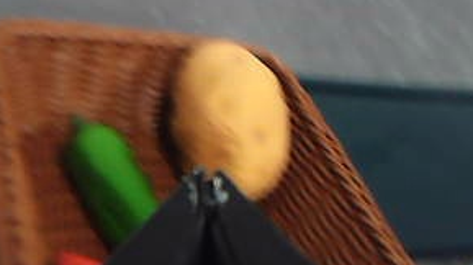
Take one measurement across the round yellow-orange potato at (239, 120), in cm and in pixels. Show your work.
Physical size: about 6.5 cm
Opposite edges: (172, 120), (288, 120)
Size in the image = 288 - 172 = 116 px
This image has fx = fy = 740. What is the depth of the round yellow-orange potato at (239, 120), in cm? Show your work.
Distance = focal length * physical size / size in the image = 740 * 6.5 / 116 = 41.5 cm
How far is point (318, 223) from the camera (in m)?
0.397
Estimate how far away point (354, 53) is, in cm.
64.2
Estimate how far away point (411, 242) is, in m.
0.471
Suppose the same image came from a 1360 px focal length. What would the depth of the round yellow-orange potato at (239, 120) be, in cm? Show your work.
Distance = focal length * physical size / size in the image = 1360 * 6.5 / 116 = 76.2 cm
